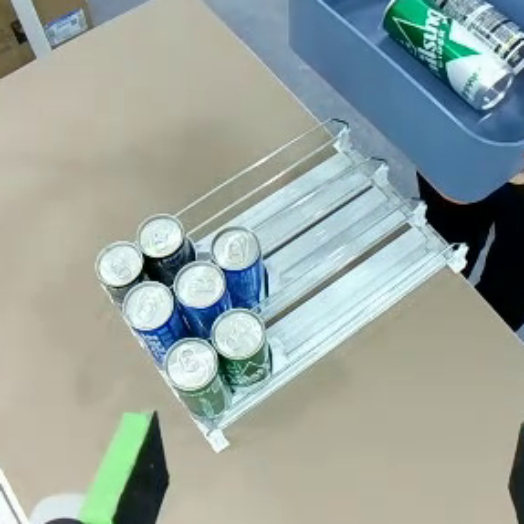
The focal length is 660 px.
Q1. Starting at the Pepsi can at (x=201, y=287) in the picture, which direction, right or left, leads horizontally to the green can at (x=451, y=52)?
A1. right

Q2. Would the NumPy slice img[:, img.shape[1] // 2:] include the blue tub at (x=468, y=152)?
A2. yes

Q3. If the wrist turned the camera toward the blue tub at (x=468, y=152), would it be turning left or right?
A3. right

Q4. Suppose the dark can at (x=238, y=335) is dragged straight away from the green can at (x=451, y=52). Which way does it move in the camera's view, right or left?
A4. left

